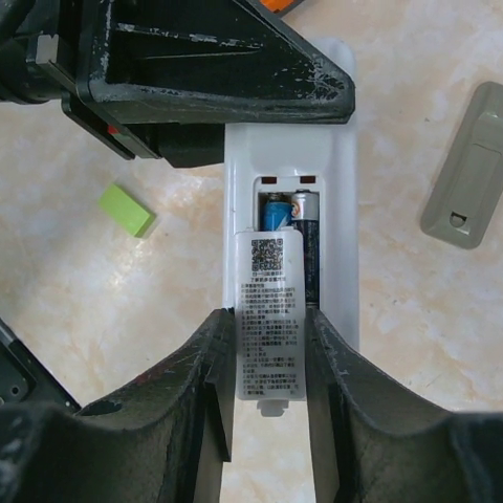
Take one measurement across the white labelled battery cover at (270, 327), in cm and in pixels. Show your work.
Physical span ≈ 5.4 cm
Endpoints: (270, 232), (270, 399)
Span in pixels = 399 − 232 = 167 px
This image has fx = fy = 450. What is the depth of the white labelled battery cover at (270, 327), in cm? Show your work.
Depth = focal length × physical span ÷ span in pixels = 450 × 5.4 ÷ 167 = 14.6 cm
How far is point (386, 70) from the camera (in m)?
0.39
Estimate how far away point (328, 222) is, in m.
0.15
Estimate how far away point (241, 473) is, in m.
0.39
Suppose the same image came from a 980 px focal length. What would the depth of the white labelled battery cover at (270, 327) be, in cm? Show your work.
Depth = focal length × physical span ÷ span in pixels = 980 × 5.4 ÷ 167 = 31.7 cm
